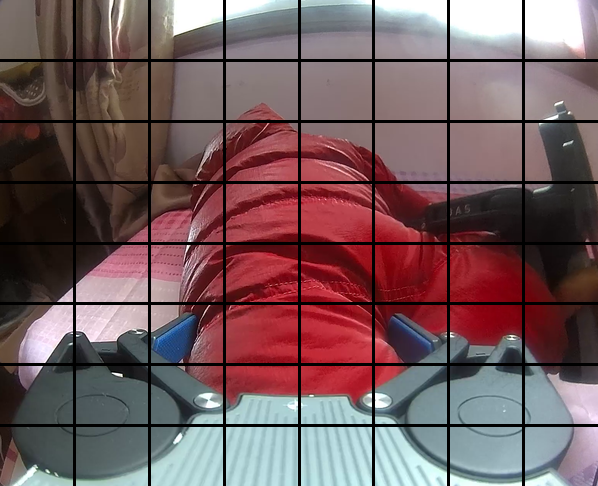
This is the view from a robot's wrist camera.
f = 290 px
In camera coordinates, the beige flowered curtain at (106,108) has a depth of 50.1 centimeters.
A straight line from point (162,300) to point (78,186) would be 62.0 centimeters long.
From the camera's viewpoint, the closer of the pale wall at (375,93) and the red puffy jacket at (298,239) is the red puffy jacket.
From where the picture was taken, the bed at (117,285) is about 34.8 centimeters away.
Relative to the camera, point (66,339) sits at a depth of 7.1 centimeters.
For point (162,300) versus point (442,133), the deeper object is point (442,133).
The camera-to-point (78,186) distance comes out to 63.6 centimeters.
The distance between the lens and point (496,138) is 49.1 centimeters.
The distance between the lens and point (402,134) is 56.5 centimeters.
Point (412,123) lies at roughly 54.8 centimeters from the camera.
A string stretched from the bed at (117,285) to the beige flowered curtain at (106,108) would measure 45.6 centimeters.
